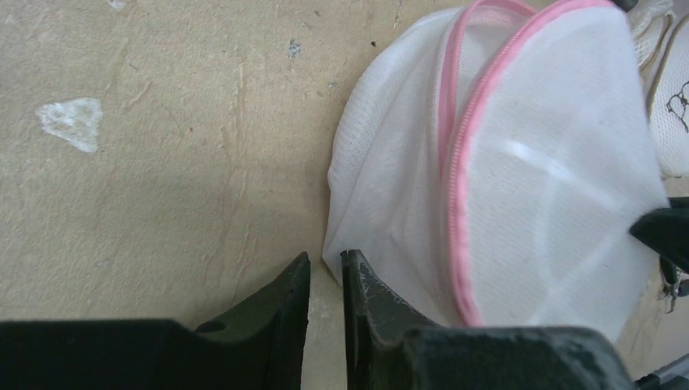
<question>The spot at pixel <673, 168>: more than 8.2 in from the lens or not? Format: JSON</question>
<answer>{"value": true}</answer>
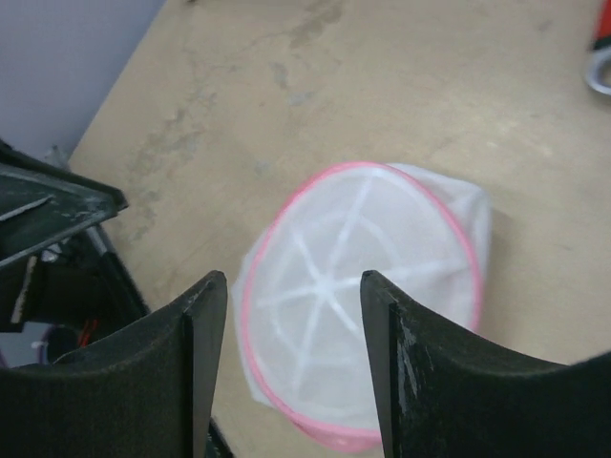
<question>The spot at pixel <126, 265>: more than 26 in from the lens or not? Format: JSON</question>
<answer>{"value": false}</answer>
